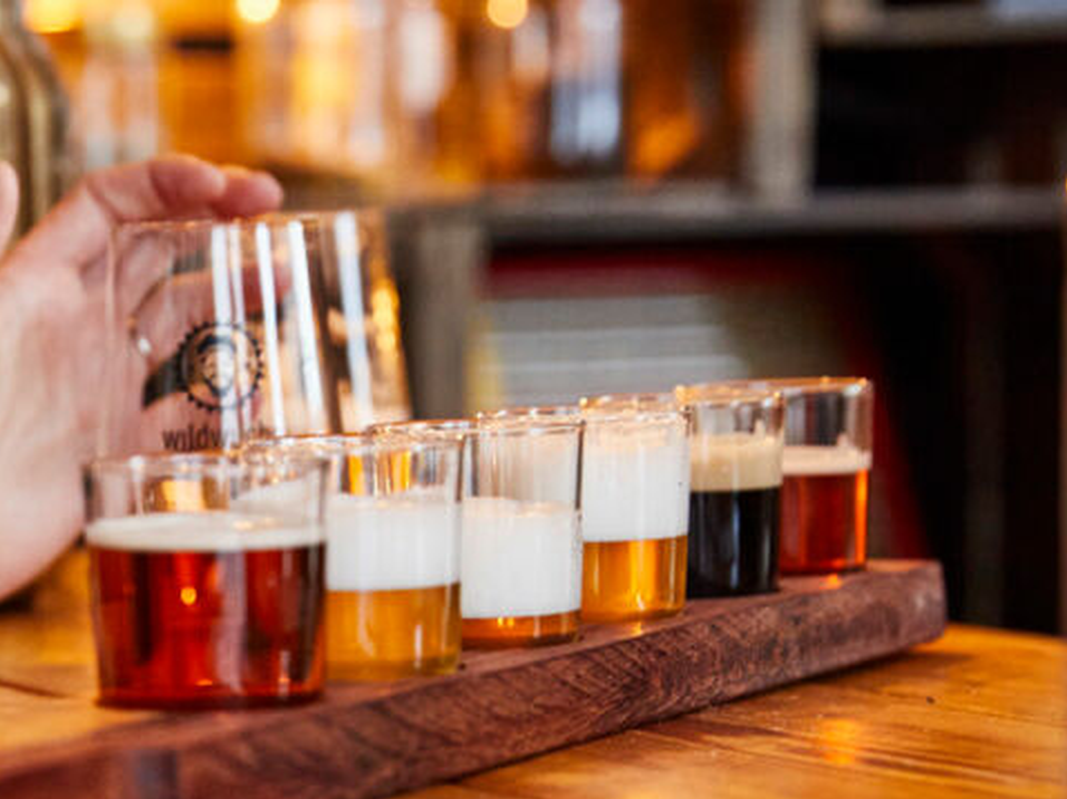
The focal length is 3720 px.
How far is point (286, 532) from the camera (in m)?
0.831
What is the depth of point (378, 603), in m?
0.856
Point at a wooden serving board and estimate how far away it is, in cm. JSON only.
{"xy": [210, 759], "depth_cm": 78.2}
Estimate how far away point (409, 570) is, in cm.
85.7
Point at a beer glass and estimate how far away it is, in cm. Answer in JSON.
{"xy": [253, 329], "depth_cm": 101.7}
